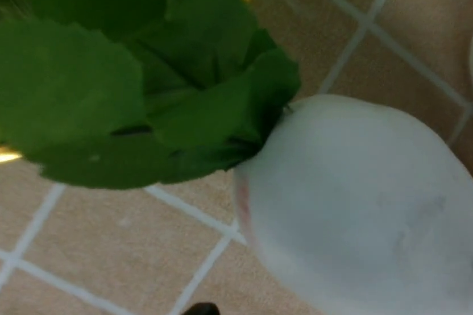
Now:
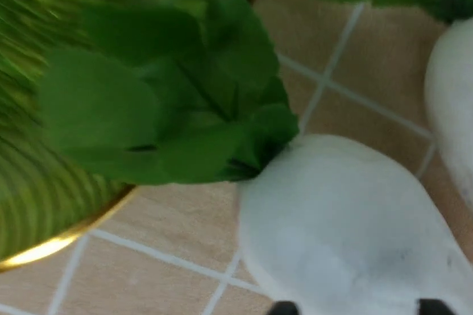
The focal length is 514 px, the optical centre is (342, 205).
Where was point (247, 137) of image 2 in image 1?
moved
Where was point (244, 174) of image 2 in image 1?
moved
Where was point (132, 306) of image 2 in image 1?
[117, 251]
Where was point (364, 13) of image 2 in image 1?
out of view
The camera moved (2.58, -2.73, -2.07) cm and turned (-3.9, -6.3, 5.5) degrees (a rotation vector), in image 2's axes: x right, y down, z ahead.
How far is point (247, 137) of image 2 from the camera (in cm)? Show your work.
In image 1: it moved, so can't triangulate
Estimated depth ≈ 13.8 cm
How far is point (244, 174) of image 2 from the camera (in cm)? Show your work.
In image 1: it moved, so can't triangulate
Estimated depth ≈ 14.5 cm
